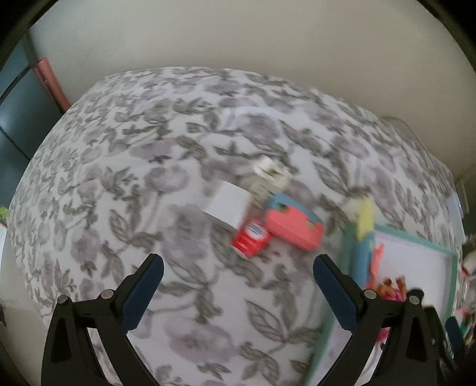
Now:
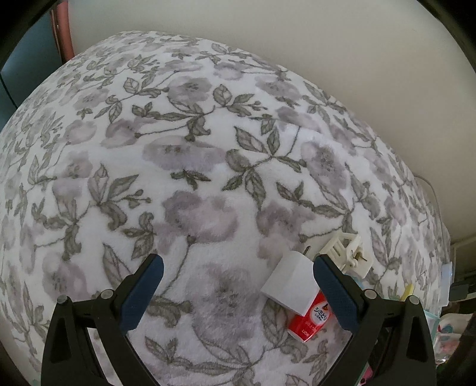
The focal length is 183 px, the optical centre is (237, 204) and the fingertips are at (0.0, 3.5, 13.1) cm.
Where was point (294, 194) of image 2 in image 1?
[229, 151]
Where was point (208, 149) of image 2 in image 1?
[168, 140]
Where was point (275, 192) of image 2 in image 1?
[213, 153]
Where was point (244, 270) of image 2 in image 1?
[195, 205]
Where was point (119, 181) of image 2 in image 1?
[119, 172]
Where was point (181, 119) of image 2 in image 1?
[152, 128]
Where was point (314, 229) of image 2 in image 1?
[247, 170]
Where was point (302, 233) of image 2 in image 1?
[238, 174]
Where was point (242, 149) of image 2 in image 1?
[189, 133]
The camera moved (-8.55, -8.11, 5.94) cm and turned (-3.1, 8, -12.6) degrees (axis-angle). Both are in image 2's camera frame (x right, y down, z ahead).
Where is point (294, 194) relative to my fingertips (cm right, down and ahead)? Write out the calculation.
Match in image 1: (229, 151)
Lens distortion: small
Corrected for the turn = (229, 151) rotated by (3.1, -8, 12.6) degrees = (216, 136)
Disparity in x = 216 - 294 = -78 px
Pixels from centre = 216 - 237 = -21 px
Depth = (focal length · move right - pixels from centre · move ahead) / disparity = (183 · (-8.55) - (-21) · 5.94) / (-78) = (-1564.65 - (-124.74)) / (-78) = -1439.91 / (-78) = 18.5 cm
Right of the camera = (x - centre x) · depth / focal length = (294 - 237) · 18.5 / 183 = 5.8 cm
Down from the camera = (y - centre y) · depth / focal length = (194 - 204) · 18.5 / 183 = -1.0 cm
From the fingertips = (right, down, depth) - fingertips = (5.8, -1.0, 18.5) - (0.0, 3.5, 13.1) = (5.8, -4.5, 5.4) cm
If I closed now, would that point be between the fingertips? no
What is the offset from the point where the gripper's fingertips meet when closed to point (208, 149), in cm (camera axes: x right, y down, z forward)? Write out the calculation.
Match in image 1: (168, 140)
Lens distortion: too large to triangulate
Depth ≈ 16.8 cm
Right of the camera ≈ -2.7 cm
Down from the camera ≈ -5.2 cm
From the fingertips = (right, down, depth) - fingertips = (-2.7, -5.2, 16.8) - (0.0, 3.5, 13.1) = (-2.7, -8.7, 3.7) cm
If I closed now, would that point be between the fingertips? no
